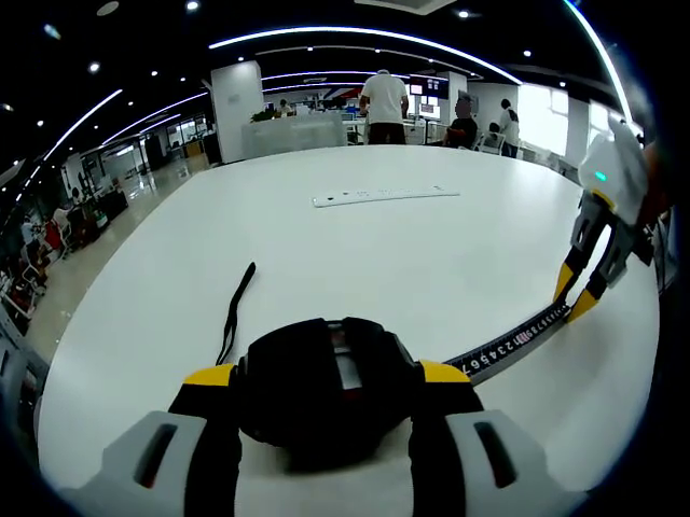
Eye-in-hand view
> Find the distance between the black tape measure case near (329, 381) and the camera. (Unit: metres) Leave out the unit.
0.070
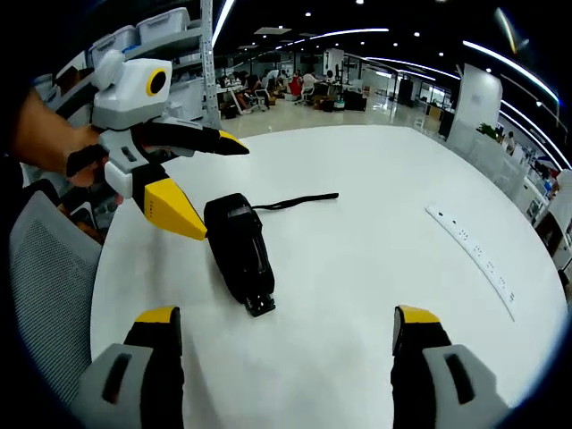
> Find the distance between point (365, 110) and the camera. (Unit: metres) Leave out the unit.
3.832
